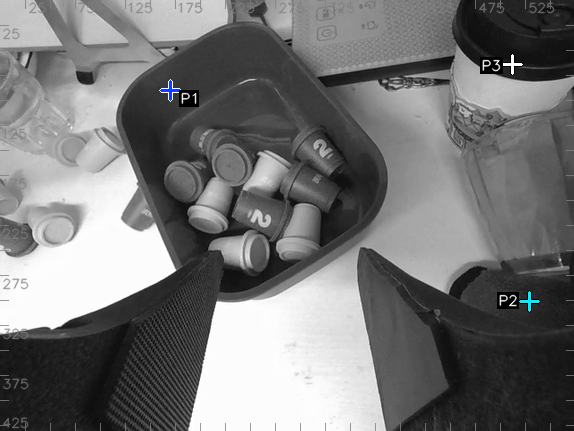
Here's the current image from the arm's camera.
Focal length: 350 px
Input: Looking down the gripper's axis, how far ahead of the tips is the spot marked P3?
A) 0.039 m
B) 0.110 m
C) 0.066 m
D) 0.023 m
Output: B
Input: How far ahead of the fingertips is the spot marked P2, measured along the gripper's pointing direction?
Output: 0.026 m
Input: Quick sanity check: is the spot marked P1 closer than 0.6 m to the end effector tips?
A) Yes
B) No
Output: A
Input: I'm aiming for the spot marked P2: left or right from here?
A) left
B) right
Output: B
